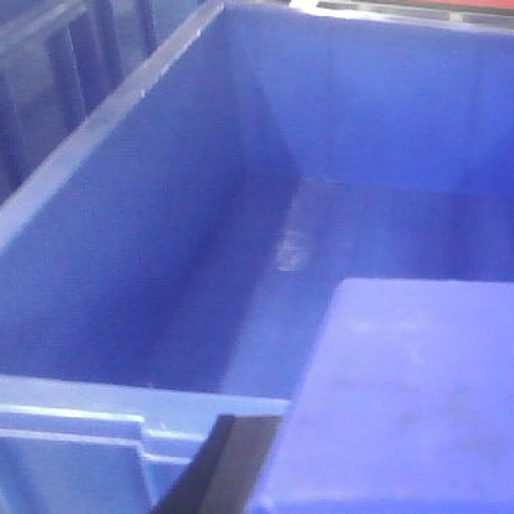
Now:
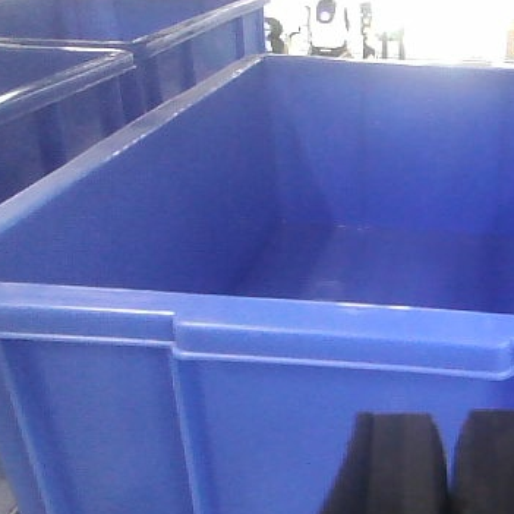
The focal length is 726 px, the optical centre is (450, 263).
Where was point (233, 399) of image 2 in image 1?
hidden
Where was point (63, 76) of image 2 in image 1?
[7, 33]
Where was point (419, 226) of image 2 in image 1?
[387, 183]
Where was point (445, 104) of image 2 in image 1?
[417, 64]
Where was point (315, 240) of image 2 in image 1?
[281, 198]
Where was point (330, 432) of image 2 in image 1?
hidden
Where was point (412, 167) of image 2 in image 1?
[381, 125]
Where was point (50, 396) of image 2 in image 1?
[25, 470]
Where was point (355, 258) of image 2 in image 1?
[321, 221]
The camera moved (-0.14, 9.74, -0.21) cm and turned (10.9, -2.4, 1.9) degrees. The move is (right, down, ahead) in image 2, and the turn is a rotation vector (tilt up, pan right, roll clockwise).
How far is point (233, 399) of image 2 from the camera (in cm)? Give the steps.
Match in image 1: hidden, so can't triangulate
Depth: about 29.1 cm
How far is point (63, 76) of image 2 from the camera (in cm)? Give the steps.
Match in image 1: (7, 33)
Lens distortion: too large to triangulate
Depth: about 59.0 cm
